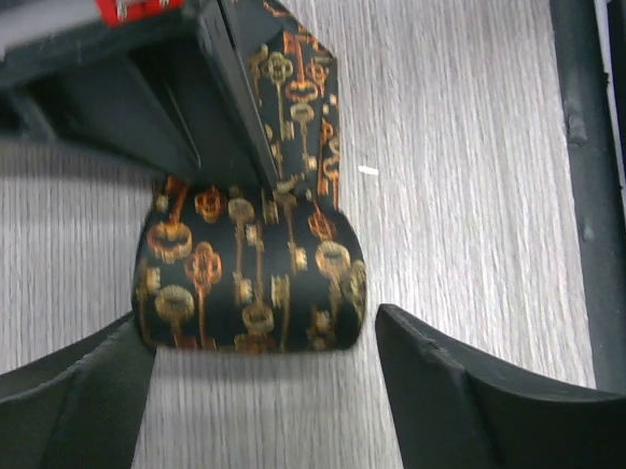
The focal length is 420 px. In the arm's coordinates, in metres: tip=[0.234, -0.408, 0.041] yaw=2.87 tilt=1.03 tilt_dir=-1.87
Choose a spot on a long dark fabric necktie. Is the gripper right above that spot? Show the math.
Long dark fabric necktie: at (246, 271)
Spot straight below the gripper: (272, 312)
Offset right in the image ~ -0.008 m
Offset up in the image ~ 0.011 m
Image right, in the arm's axes = (cos(yaw), sin(yaw)) = (cos(2.87), sin(2.87)) = (-0.963, 0.268)
Image up, in the arm's axes = (-sin(yaw), cos(yaw)) = (-0.268, -0.963)
Move = offset right * image right + offset up * image up = -0.008 * (-0.963, 0.268) + 0.011 * (-0.268, -0.963) = (0.005, -0.013) m
New position = tip + move = (0.234, -0.408) + (0.005, -0.013) = (0.239, -0.421) m
Distance to move = sqrt(0.005**2 + (-0.013)**2) = 0.014 m
Lined up (within 0.02 m)? 0.014 < 0.02, so yes
